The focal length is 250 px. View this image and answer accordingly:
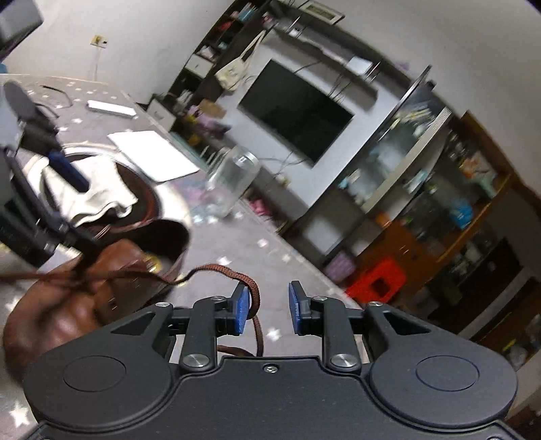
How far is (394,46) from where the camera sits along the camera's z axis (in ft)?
5.252

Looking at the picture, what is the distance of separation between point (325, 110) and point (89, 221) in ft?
7.450

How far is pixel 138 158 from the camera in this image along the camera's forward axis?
0.466m

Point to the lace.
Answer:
(255, 295)

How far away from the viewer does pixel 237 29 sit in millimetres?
1961

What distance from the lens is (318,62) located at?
2.068 m

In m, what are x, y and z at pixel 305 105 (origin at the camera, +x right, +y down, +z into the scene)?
(0.330, -1.138, 2.185)

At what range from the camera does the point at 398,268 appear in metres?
1.996

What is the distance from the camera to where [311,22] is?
71.84 inches

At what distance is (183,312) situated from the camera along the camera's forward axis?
0.086 m

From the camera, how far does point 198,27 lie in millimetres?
1848

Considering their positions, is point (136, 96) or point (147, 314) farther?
point (136, 96)

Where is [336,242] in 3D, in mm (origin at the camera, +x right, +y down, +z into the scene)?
(608, 157, 2266)

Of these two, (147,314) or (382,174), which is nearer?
(147,314)

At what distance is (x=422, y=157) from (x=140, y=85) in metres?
2.649

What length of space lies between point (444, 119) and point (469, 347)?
6.998ft

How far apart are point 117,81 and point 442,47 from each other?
2.944 meters

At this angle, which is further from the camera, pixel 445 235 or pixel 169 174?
pixel 445 235
